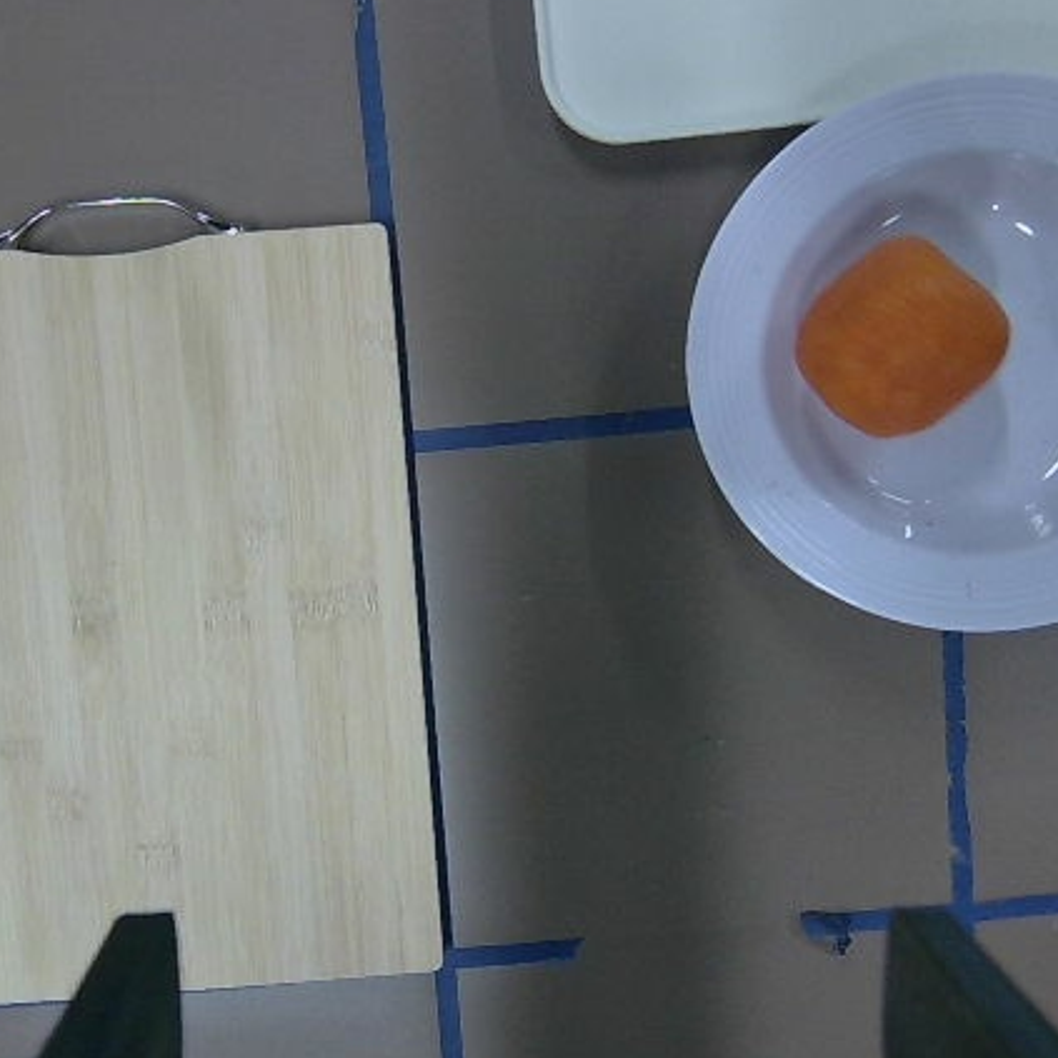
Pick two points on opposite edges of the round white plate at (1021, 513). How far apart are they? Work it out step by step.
Real span: about 22.8 cm
Opposite edges: (956, 78), (956, 629)
Span in the image = 629 - 78 = 551 px
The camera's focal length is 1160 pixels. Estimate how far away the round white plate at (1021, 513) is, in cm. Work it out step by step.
Depth = focal length * real span / span in the image = 1160 * 22.8 / 551 = 48.0 cm
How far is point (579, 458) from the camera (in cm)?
51.5
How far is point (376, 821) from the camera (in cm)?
51.9
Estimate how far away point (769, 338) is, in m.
0.483
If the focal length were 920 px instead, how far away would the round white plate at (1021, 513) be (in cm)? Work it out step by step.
Depth = focal length * real span / span in the image = 920 * 22.8 / 551 = 38.1 cm
